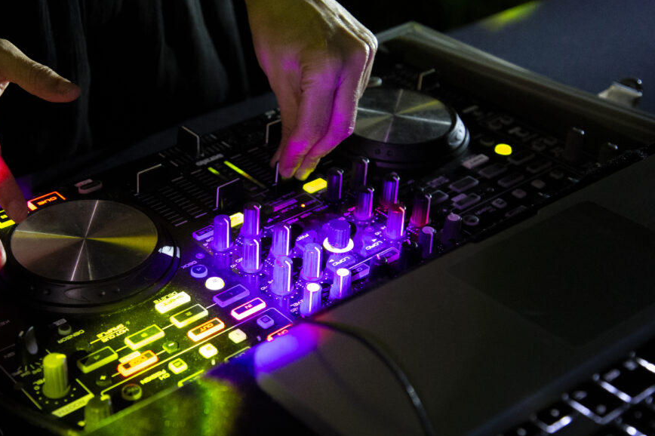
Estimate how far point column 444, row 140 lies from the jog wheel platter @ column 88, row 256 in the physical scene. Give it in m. 0.361 m
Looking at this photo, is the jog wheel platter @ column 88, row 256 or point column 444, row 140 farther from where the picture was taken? point column 444, row 140
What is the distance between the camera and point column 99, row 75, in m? 1.348 m
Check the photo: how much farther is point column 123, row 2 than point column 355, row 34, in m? 0.217 m
